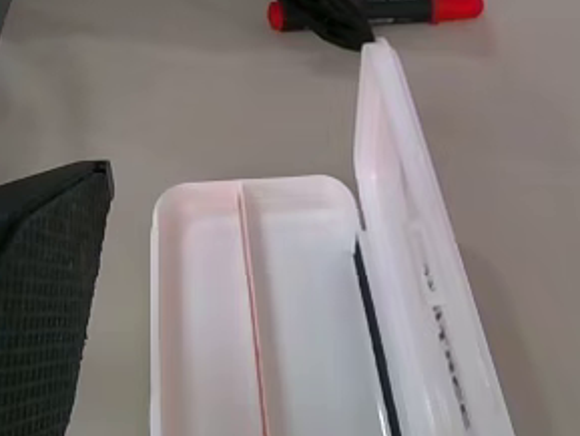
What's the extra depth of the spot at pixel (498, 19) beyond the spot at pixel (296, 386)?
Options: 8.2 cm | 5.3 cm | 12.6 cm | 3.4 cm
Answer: 12.6 cm
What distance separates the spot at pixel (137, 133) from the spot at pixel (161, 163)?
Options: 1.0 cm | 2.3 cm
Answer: 2.3 cm
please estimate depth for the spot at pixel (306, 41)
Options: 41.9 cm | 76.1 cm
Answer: 41.9 cm
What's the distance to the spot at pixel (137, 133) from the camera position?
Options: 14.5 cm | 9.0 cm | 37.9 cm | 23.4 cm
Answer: 37.9 cm
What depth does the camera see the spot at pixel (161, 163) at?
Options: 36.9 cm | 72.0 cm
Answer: 36.9 cm
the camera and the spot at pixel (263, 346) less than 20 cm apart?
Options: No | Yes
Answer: No
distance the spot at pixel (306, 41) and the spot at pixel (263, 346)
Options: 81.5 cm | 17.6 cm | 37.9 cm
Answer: 17.6 cm
